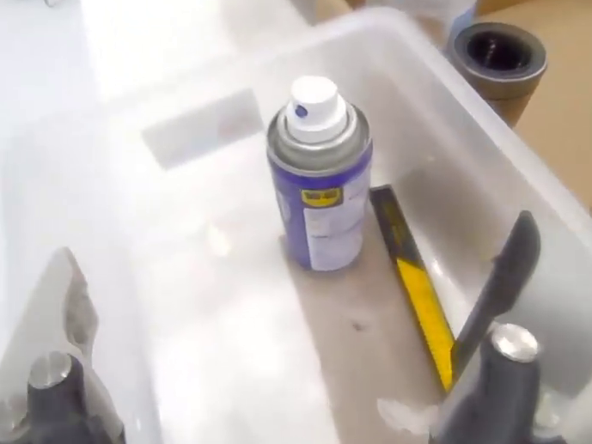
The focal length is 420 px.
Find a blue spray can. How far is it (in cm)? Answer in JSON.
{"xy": [318, 185], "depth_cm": 16.5}
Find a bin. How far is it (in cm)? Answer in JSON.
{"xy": [551, 197], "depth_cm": 14.0}
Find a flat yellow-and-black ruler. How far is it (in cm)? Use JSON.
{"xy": [417, 286], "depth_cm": 22.1}
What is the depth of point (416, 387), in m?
0.20
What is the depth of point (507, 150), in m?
0.15
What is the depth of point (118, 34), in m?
0.38
